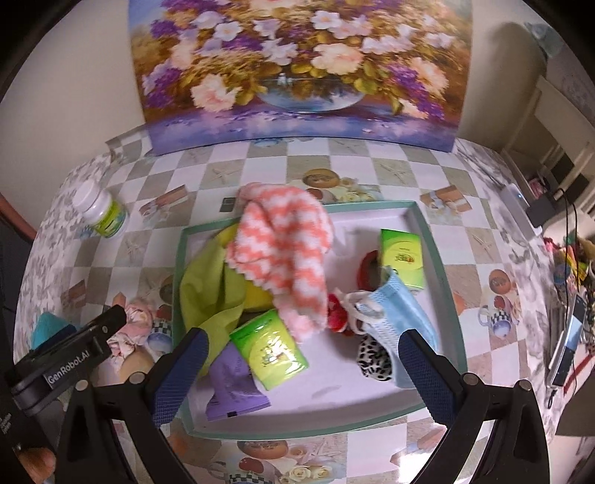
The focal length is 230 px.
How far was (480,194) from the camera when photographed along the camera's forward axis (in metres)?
0.301

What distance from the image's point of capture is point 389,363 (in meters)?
0.171

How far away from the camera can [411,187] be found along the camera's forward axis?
30.1cm

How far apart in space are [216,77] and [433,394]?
0.437m

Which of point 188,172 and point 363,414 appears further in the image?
point 188,172

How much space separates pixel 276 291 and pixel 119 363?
0.718 ft

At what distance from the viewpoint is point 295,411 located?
191 mm

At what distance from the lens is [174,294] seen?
21.3 cm

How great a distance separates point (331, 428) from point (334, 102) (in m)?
0.430

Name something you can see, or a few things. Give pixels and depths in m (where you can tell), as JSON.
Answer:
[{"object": "mask", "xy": [405, 313], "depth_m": 0.169}, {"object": "tray", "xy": [436, 263], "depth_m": 0.231}, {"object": "bottle", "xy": [102, 210]}, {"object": "coral zigzag towel", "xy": [286, 253]}]

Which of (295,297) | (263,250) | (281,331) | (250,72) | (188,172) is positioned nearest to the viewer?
(295,297)

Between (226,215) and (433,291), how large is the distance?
0.277 metres

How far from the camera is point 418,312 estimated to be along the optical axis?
16.9 centimetres

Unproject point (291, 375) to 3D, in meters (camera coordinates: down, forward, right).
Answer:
(0.101, 0.186, -0.009)

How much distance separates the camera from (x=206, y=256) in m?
0.231

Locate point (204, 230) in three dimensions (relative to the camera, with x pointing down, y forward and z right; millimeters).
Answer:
(-38, 255, -116)

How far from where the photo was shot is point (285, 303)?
0.634ft

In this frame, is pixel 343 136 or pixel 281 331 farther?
pixel 343 136
